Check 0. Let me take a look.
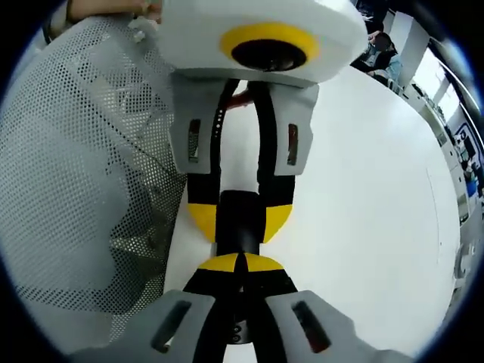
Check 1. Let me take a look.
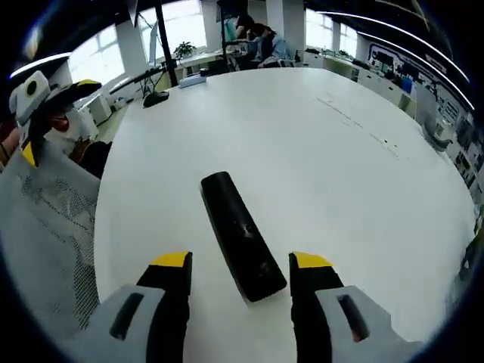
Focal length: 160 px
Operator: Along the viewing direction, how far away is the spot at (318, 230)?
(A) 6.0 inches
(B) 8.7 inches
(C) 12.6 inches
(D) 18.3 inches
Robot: A
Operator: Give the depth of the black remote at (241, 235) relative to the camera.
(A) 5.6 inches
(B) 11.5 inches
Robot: A
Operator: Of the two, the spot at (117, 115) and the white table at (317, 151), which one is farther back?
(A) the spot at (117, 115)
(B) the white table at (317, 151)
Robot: A
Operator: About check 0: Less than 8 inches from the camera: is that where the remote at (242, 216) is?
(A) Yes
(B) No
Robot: A
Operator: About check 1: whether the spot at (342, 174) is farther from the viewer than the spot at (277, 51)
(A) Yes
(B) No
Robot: B
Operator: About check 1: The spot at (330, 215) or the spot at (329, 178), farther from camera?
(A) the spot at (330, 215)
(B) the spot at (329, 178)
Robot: B
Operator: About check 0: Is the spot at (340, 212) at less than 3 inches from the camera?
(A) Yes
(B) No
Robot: B
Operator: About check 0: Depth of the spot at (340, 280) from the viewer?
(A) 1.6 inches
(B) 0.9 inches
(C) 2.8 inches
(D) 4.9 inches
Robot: D
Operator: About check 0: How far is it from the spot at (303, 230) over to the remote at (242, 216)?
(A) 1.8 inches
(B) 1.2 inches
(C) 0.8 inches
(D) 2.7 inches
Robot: D
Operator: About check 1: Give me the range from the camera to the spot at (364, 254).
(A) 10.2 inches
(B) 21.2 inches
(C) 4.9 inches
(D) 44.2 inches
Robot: C
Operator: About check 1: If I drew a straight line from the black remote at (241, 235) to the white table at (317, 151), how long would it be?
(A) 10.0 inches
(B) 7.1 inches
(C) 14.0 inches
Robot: B
